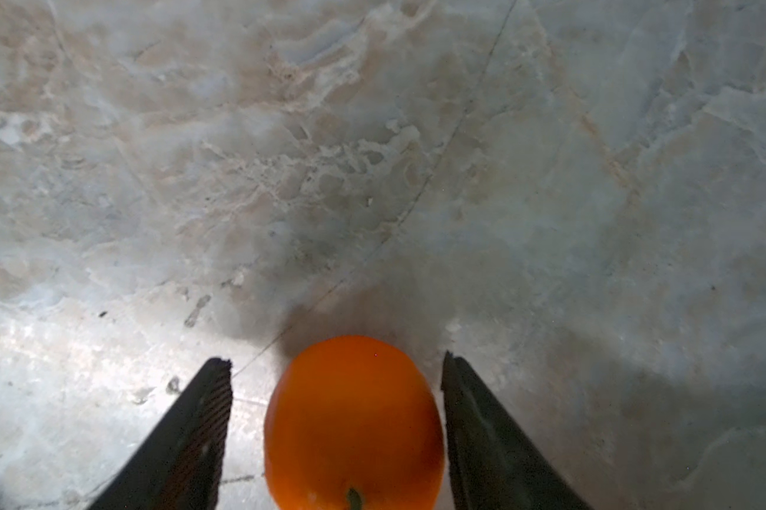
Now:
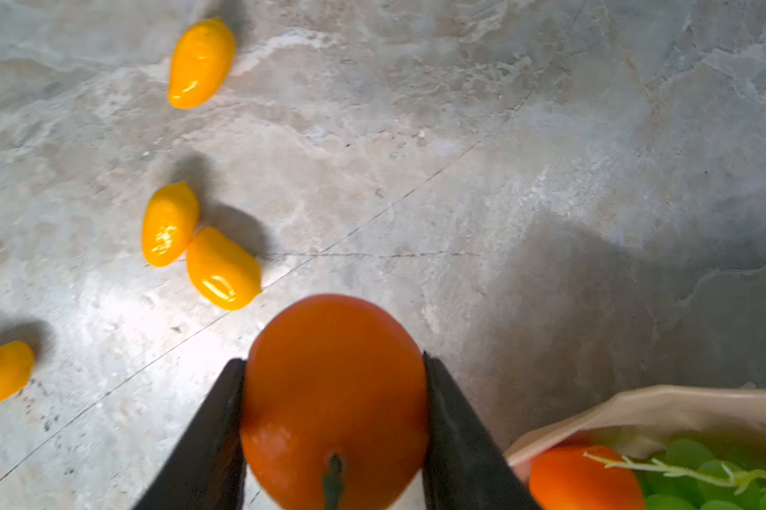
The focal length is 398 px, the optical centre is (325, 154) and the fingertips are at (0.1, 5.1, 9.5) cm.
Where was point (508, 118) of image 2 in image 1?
[389, 236]
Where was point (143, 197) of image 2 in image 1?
out of view
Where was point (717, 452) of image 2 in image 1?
out of view
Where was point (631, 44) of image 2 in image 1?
[588, 90]
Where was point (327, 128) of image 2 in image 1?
[58, 288]
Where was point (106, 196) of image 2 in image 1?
out of view
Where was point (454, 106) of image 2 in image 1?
[291, 226]
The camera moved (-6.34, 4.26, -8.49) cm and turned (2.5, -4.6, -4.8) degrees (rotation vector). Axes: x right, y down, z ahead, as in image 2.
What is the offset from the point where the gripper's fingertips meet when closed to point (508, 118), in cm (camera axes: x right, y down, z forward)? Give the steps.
Match in image 1: (389, 236)
Lens distortion: small
Without the rotation = (389, 236) rotated by (-2.5, 4.6, 4.8) degrees = (415, 262)
Shift in y = 262 - 118 = 144 px
Pixels from centre = 262 - 154 = 108 px
Depth = (focal length * move down - pixels from centre * move ahead) / shift = (398 * 4.26 - 108 * (-8.49)) / 144 = (1695.48 - (-916.92)) / 144 = 2612.4 / 144 = 18.1 cm
Right of the camera = (x - centre x) * depth / focal length = (508 - 325) * 18.1 / 398 = 8.3 cm
Down from the camera = (y - centre y) * depth / focal length = (118 - 154) * 18.1 / 398 = -1.6 cm
From the fingertips = (right, down, depth) - fingertips = (8.3, -1.6, 18.1) - (0.1, 5.1, 9.5) = (8.2, -6.7, 8.6) cm
If I closed now, would that point be between the fingertips? no
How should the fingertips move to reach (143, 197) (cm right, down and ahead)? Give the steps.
Match in image 1: out of view, so can't triangulate
Estimated depth ≈ 19.5 cm
Right of the camera = (x - centre x) * depth / focal length = (143 - 325) * 19.5 / 398 = -8.9 cm
Down from the camera = (y - centre y) * depth / focal length = (197 - 154) * 19.5 / 398 = 2.1 cm
From the fingertips = (right, down, depth) - fingertips = (-8.9, 2.1, 19.5) - (0.1, 5.1, 9.5) = (-9.0, -3.0, 10.0) cm
If I closed now, would that point be between the fingertips? no
